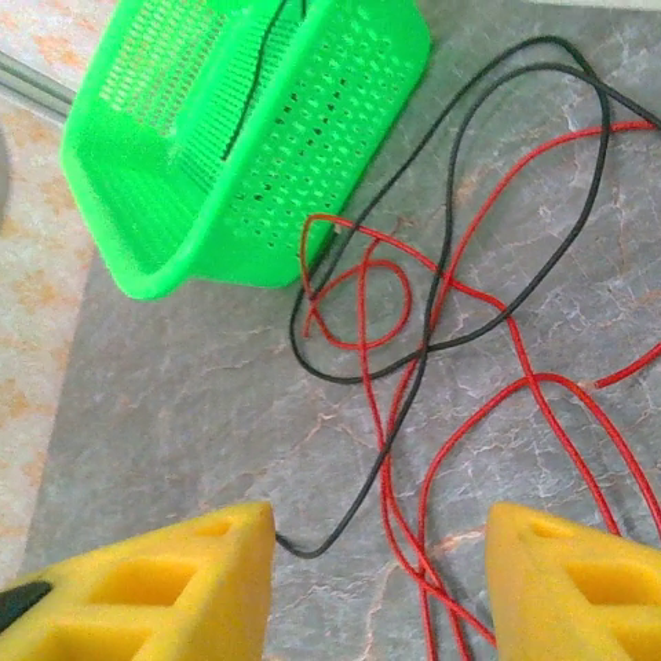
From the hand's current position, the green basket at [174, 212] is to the left.
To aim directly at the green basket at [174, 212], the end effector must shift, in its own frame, down.
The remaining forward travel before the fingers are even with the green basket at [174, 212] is 14.8 in.
